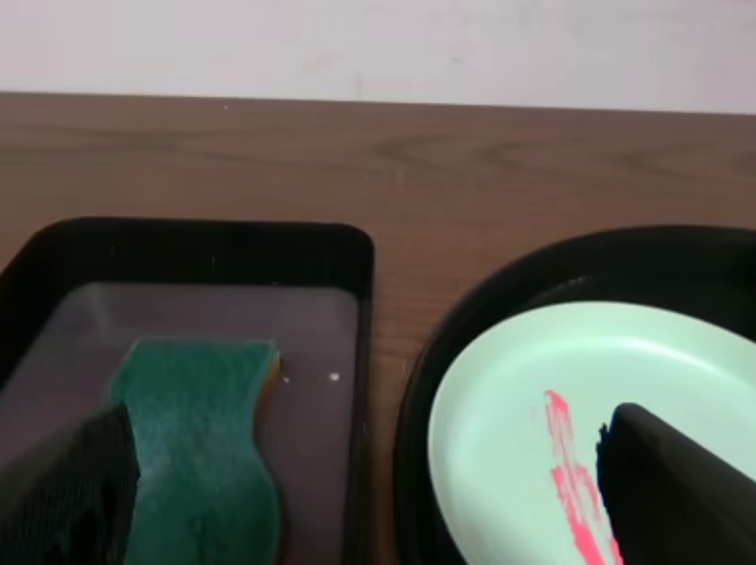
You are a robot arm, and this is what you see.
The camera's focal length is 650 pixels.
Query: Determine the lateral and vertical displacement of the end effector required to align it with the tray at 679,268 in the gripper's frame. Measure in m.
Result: Go 0.189 m right and 0.132 m down.
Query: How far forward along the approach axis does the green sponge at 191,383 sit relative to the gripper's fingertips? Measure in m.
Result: 0.146 m in the pointing direction.
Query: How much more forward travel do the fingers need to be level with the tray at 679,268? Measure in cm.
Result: Approx. 26.4 cm.
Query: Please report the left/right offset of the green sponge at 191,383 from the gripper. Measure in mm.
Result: Looks like 77 mm left.
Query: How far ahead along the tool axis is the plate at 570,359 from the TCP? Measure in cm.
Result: Around 18.3 cm forward.
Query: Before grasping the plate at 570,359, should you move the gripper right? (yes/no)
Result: yes
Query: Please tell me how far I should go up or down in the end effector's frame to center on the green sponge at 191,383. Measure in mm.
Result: You'd move 118 mm down.
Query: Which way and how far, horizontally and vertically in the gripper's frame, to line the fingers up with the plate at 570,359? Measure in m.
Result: Go 0.100 m right and 0.135 m down.
